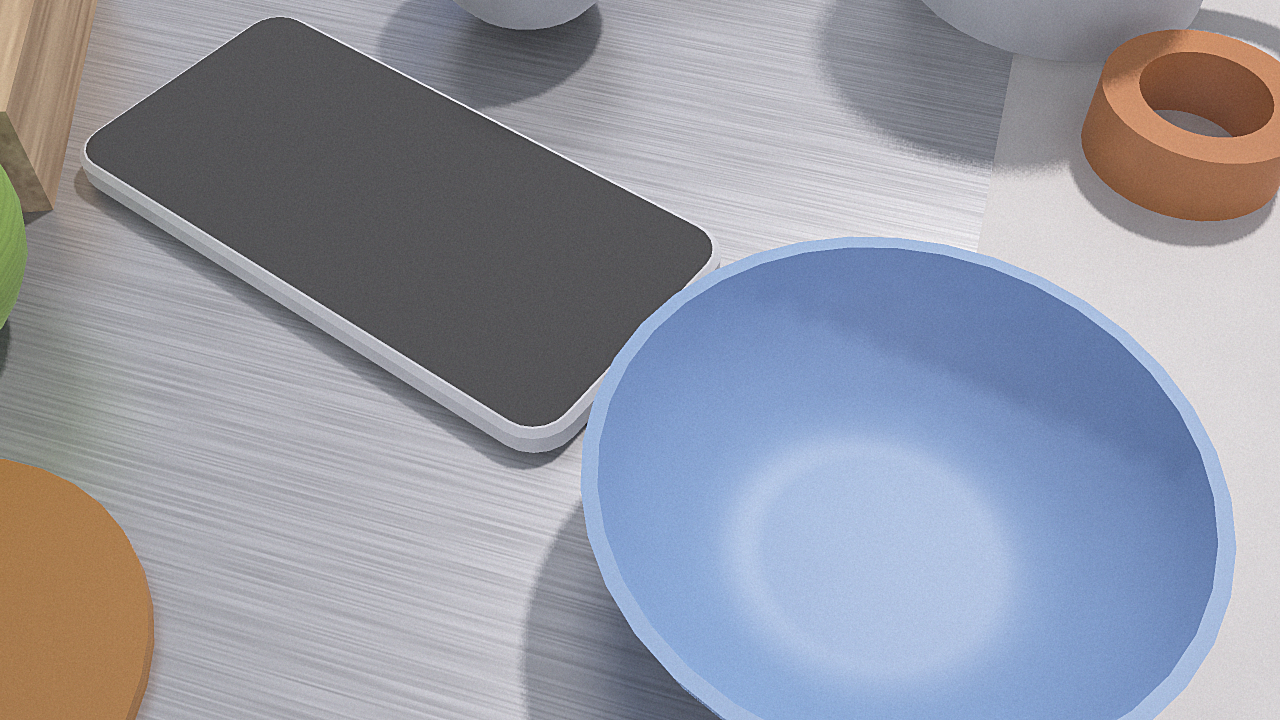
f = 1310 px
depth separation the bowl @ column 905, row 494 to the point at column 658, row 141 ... 2.8in
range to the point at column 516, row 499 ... 10.5in
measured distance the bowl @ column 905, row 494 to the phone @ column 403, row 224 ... 5.1in
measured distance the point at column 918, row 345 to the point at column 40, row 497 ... 7.1in
